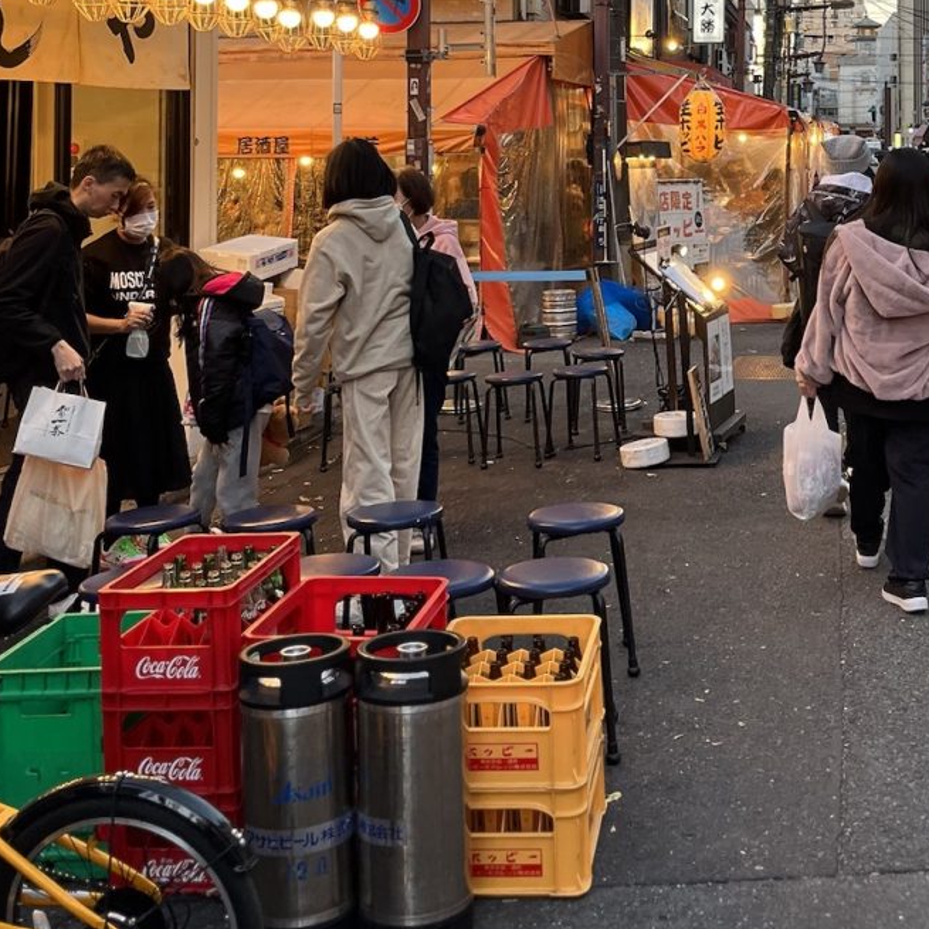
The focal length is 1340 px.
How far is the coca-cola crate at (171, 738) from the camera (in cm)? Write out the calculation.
Opposite edges: (102, 745), (240, 745)
Real span ~ 35.4 cm
Span in pixels = 240 - 102 = 138 px
Depth = focal length * real span / span in pixels = 1340 * 35.4 / 138 = 343.7 cm
